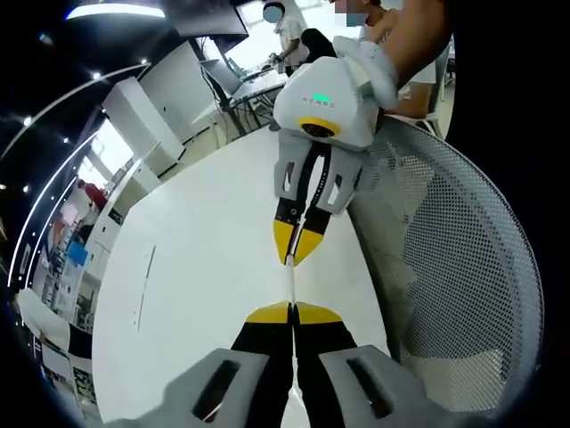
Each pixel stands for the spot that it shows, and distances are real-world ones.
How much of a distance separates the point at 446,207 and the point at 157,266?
0.66 metres

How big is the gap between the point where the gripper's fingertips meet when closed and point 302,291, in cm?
16.0

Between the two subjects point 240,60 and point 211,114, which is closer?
point 211,114

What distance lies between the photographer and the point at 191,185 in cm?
65.2

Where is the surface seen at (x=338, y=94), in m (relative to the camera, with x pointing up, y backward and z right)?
(0.068, -0.088, 0.027)

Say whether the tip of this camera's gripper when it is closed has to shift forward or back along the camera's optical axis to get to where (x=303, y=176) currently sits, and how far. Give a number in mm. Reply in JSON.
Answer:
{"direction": "forward", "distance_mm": 59}

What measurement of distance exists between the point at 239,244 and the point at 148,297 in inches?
13.29

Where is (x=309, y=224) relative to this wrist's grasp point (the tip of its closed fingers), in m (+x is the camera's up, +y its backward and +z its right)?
(0.042, -0.060, 0.020)

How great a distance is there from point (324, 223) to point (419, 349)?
0.716 ft

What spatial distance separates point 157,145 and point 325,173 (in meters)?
4.26

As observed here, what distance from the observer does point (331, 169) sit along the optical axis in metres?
0.16

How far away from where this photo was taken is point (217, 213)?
1.536ft

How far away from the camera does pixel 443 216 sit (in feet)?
0.56

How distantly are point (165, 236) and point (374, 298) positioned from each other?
1.971 ft

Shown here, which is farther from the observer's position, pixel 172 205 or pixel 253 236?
pixel 172 205

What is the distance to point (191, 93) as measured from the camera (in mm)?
3359

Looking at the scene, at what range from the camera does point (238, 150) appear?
67.1 cm

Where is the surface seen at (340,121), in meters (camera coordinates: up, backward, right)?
(0.054, -0.098, 0.029)

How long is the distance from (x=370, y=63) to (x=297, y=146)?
4.00 inches

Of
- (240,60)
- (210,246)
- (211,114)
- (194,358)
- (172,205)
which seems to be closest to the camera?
(194,358)

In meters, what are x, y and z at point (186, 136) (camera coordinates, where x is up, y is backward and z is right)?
(2.067, -4.105, -2.737)

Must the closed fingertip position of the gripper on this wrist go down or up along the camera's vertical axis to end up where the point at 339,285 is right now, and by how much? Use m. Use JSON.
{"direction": "down", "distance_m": 0.050}

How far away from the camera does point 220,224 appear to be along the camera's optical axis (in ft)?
1.44

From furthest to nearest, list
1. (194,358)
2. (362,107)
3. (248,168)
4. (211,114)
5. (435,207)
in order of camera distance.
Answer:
(211,114), (248,168), (194,358), (435,207), (362,107)

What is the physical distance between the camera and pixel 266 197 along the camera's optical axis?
1.417 feet

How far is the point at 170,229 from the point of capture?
52.7 cm

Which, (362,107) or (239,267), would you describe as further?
(239,267)
